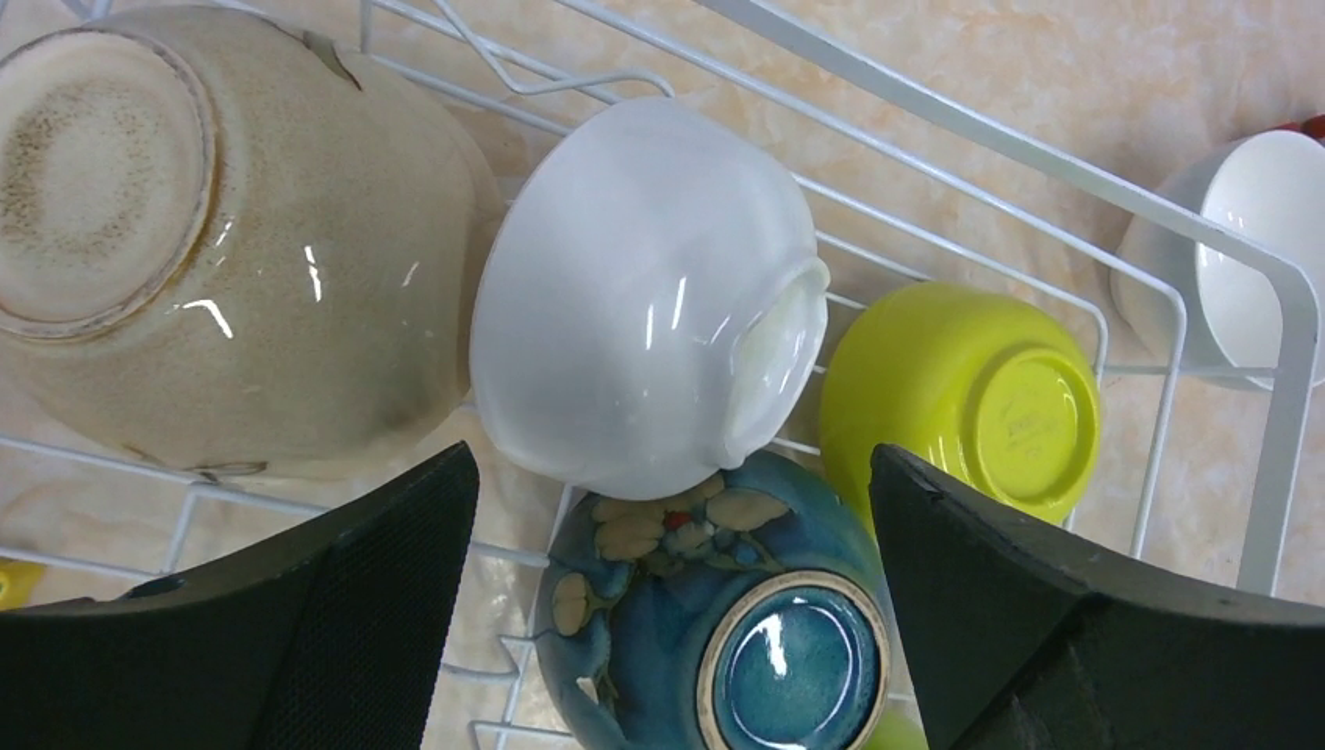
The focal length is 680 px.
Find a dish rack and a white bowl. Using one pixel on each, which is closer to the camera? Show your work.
Dish rack: pixel (1272, 516), depth ≈ 21.9 cm
White bowl: pixel (650, 311), depth ≈ 14.9 cm
Comparison: 14.9 < 21.9
Closer to the camera: white bowl
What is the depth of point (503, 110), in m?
0.248
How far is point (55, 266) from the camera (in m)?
0.123
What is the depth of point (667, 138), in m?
0.162
